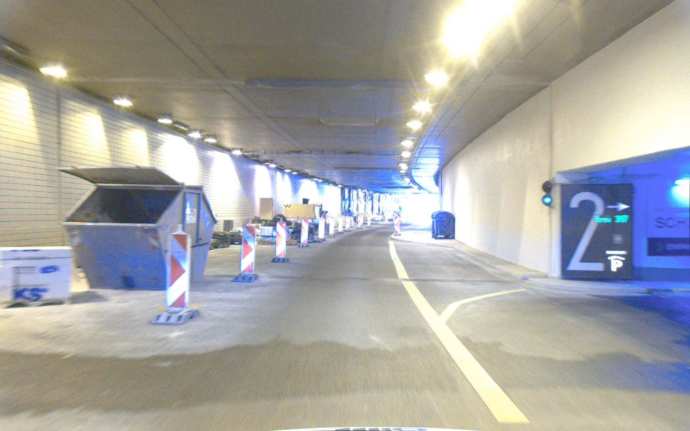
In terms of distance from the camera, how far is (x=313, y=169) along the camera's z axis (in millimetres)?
42552

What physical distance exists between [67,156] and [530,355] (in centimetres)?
1212

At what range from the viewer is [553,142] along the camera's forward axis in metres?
13.6

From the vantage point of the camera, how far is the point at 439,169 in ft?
134

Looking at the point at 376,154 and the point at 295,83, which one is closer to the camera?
the point at 295,83

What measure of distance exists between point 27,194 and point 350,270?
7.82m

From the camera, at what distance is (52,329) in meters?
7.44

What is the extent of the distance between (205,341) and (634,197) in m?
10.2

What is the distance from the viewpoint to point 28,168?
495 inches

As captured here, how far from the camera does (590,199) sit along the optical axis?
42.3 ft

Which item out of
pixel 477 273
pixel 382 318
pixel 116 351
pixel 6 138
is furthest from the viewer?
pixel 477 273

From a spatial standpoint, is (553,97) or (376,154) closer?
(553,97)

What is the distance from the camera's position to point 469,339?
23.8 feet

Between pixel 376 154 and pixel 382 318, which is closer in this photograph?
pixel 382 318

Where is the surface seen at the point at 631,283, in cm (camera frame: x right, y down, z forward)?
(608, 149, 1257)

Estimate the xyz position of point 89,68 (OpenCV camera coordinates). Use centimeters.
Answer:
(-577, -302, 1280)

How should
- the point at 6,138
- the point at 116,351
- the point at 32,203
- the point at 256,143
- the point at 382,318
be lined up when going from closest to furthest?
the point at 116,351
the point at 382,318
the point at 6,138
the point at 32,203
the point at 256,143

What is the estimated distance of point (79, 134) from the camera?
586 inches

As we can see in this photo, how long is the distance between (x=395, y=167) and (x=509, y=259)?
21.8 metres

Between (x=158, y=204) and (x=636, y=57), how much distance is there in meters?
10.4

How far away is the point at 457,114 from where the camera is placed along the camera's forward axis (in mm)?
18012

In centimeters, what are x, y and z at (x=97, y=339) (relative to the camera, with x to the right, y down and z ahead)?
(-301, 145, 690)

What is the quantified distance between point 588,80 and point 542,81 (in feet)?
6.25
